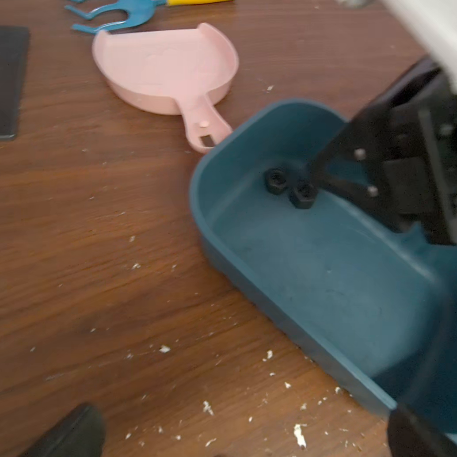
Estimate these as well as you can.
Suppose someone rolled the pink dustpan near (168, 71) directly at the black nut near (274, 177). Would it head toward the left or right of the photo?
right
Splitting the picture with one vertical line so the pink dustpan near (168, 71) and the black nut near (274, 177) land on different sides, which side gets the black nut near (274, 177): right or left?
right
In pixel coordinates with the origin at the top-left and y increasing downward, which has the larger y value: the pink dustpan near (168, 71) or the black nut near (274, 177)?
the black nut
